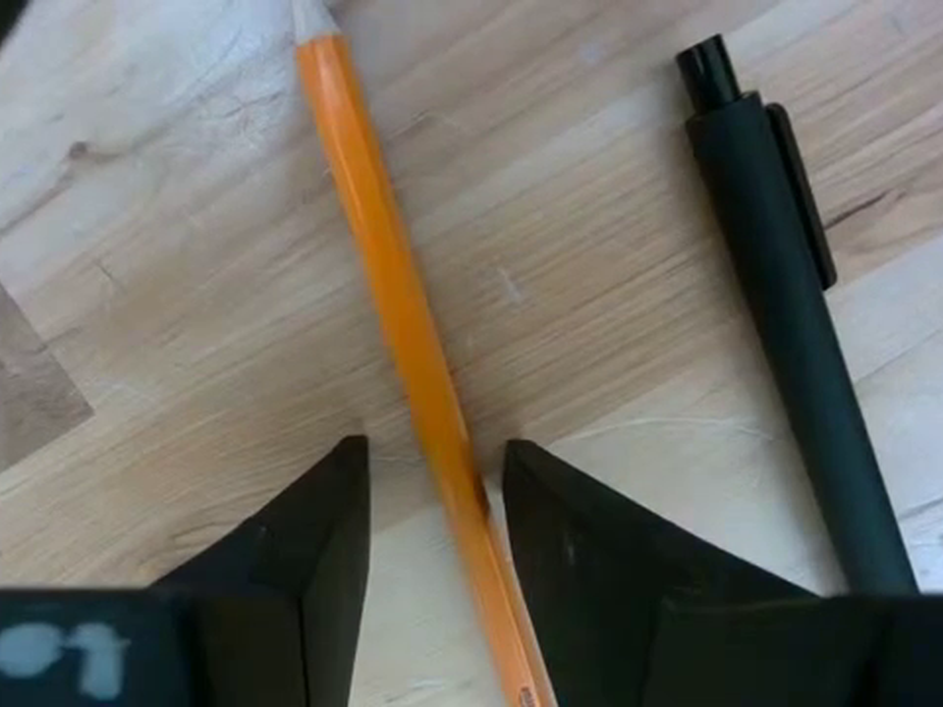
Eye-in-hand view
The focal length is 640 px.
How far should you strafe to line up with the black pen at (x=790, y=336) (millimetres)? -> 45 mm to the right
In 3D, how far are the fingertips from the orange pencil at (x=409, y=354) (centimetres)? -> 3.0 cm
